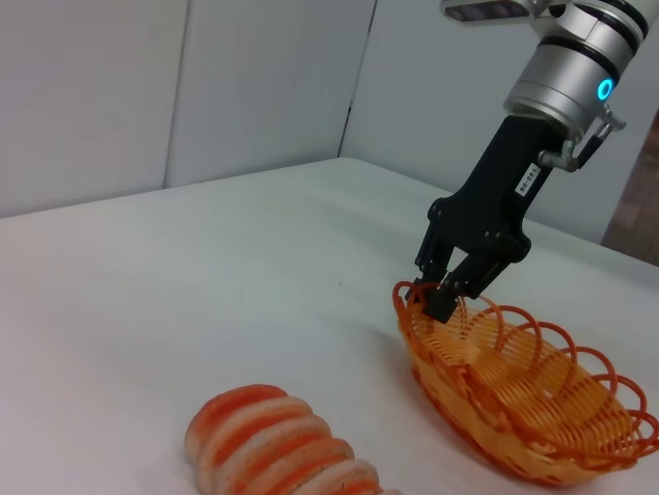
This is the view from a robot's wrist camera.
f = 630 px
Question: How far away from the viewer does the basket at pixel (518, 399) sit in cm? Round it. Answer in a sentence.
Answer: The camera is 38 centimetres from the basket at pixel (518, 399).

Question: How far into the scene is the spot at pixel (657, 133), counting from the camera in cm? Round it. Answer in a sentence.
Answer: The camera is 73 centimetres from the spot at pixel (657, 133).

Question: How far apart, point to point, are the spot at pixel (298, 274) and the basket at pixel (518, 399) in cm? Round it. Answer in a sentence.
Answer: I'd say 19 centimetres.

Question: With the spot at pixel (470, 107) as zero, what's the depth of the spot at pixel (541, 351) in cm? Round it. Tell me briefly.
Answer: Looks like -42 centimetres.

